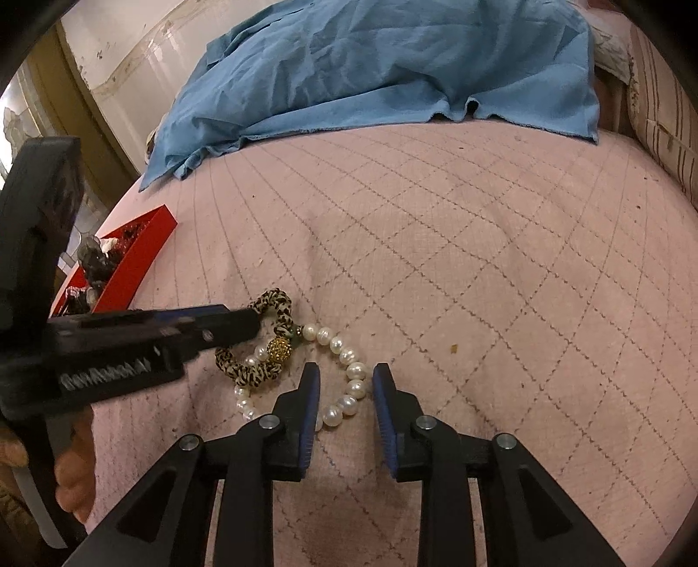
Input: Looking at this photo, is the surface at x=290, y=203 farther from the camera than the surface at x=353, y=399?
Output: Yes.
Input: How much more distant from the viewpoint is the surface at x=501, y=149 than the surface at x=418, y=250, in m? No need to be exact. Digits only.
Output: 0.05
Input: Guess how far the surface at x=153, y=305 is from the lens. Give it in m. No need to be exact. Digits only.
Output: 0.21
